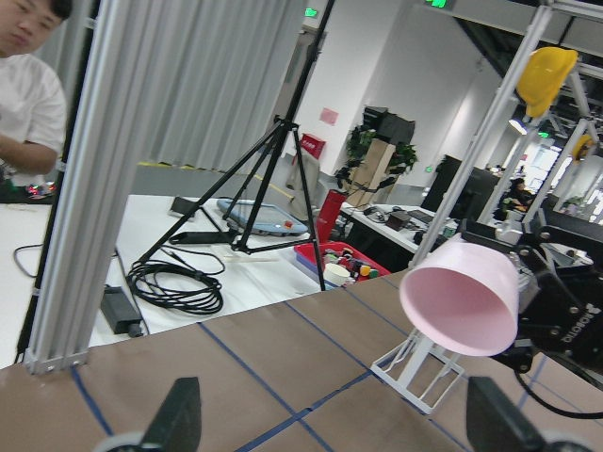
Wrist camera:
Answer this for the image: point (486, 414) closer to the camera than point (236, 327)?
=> yes
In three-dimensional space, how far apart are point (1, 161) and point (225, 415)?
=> Looks like 45.9 in.
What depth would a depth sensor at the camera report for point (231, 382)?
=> Around 26.0 in.
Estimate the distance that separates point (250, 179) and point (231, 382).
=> 29.7 in
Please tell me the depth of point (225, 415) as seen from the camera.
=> About 23.6 in from the camera.
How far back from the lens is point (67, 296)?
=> I'd say 19.7 in.
